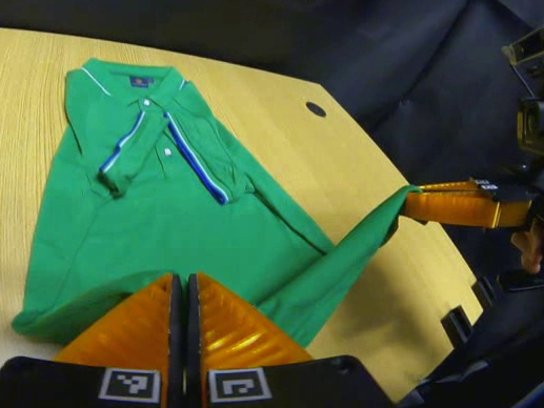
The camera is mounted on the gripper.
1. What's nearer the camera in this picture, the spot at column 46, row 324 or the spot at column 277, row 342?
the spot at column 277, row 342
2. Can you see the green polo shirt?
yes
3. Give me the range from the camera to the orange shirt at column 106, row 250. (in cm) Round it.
This photo doesn't show any orange shirt.
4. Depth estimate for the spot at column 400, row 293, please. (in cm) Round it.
approx. 39 cm
